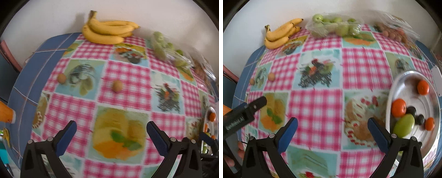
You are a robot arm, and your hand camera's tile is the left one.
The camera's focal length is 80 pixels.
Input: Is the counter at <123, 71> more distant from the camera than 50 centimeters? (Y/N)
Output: N
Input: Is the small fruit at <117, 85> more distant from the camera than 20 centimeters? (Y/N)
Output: N
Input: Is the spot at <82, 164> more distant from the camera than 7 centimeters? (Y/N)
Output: Y
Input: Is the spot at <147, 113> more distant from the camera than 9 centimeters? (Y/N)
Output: Y
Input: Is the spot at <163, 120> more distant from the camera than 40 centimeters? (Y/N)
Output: N
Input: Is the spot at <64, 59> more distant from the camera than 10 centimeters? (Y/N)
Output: Y
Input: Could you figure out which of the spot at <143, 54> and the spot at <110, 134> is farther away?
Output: the spot at <143, 54>
